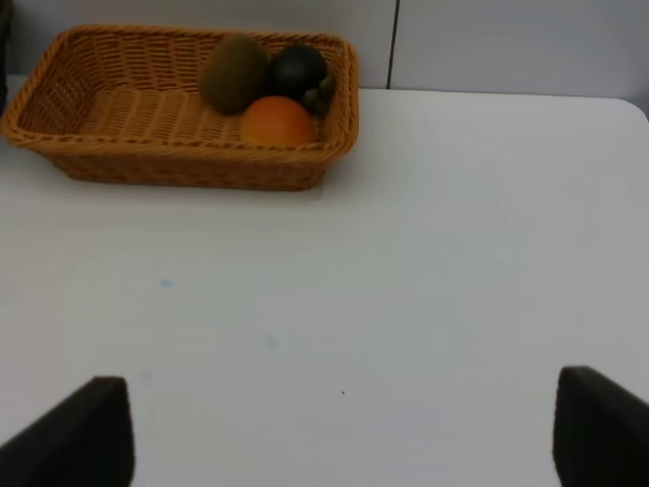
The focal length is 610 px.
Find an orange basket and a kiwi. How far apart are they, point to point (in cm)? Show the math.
Orange basket: at (112, 107), depth ≈ 70.0 cm
Kiwi: at (230, 80), depth ≈ 65.5 cm
Gap in the image plane ≈ 14.2 cm
Depth gap = 70.0 − 65.5 = 4.5 cm
Distance = √(gap in the image plane² + depth gap²) = √(14.2² + 4.5²) = 14.9 cm
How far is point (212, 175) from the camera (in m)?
0.59
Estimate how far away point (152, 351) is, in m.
0.48
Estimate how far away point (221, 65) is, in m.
0.66
